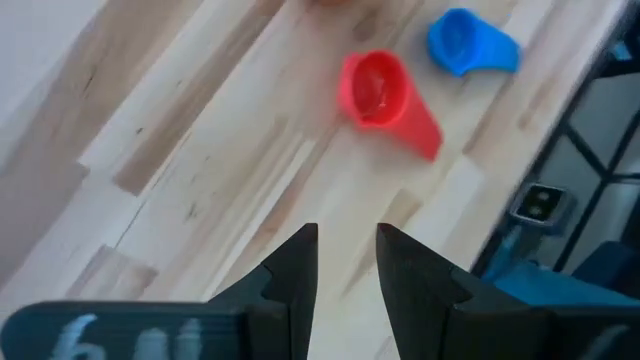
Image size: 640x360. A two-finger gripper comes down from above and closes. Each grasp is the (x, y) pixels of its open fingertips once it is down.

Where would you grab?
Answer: [[365, 149], [396, 55]]

